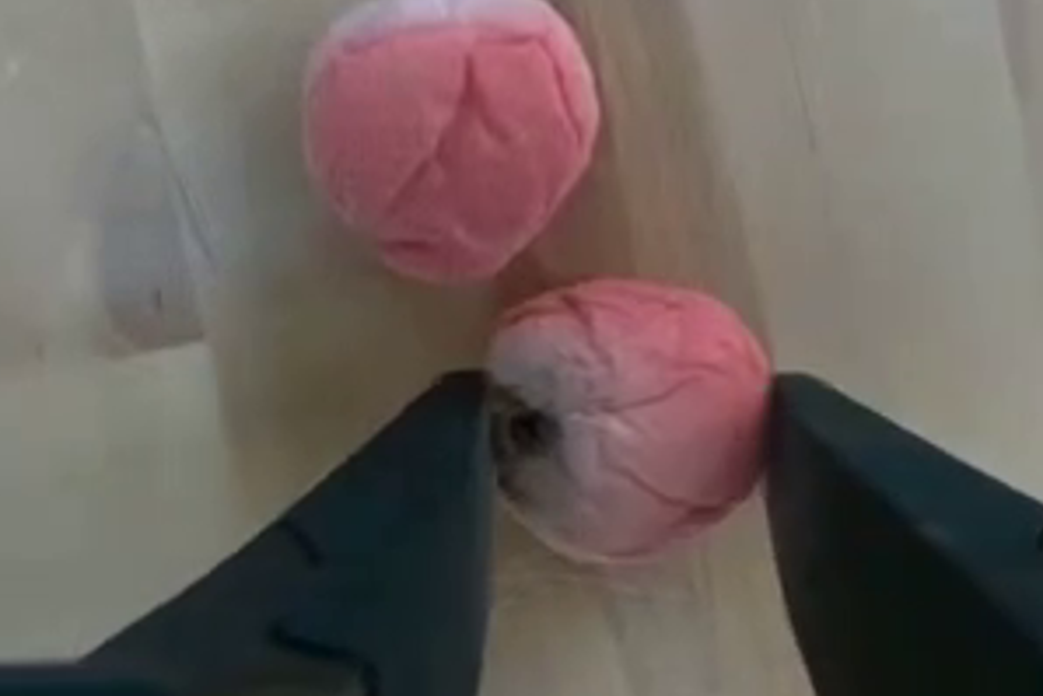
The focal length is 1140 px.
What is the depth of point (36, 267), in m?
0.111
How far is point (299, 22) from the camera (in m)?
0.113
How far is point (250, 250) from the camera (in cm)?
11.3
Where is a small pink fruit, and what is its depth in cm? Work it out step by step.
Pixel: (624, 414)
Edge pixels: (628, 281), (628, 564)
Size in pixels = 564 - 281 = 283 px
True size ≈ 2.6 cm
Depth = focal length · true size / size in pixels = 1140 · 2.6 / 283 = 10.5 cm
